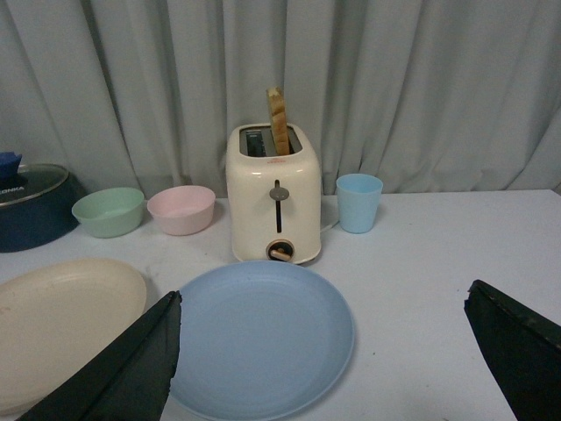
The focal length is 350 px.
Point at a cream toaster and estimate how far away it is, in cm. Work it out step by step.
Location: (273, 189)
Opposite edges: (228, 193), (320, 193)
Span in pixels = 320 - 228 = 92 px
Physical span: about 12.5 cm
Distance from the camera = focal length * physical span / span in pixels = 350 * 12.5 / 92 = 47.6 cm
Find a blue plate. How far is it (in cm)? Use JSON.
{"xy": [267, 338], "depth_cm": 40.3}
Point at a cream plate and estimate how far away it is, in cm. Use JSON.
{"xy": [63, 310], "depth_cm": 44.3}
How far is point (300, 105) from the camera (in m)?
0.575
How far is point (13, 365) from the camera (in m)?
0.374
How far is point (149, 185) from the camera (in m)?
0.683
